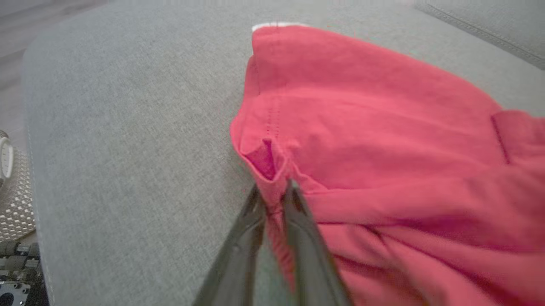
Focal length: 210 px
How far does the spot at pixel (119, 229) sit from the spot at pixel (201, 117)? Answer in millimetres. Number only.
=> 90
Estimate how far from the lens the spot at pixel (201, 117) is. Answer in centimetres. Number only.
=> 15.5
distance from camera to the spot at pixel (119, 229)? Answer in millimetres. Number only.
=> 121
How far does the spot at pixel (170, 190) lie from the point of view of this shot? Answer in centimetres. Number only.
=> 12.8
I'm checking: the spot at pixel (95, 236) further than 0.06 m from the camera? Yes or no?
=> yes
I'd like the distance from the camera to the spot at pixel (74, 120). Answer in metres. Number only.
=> 0.170
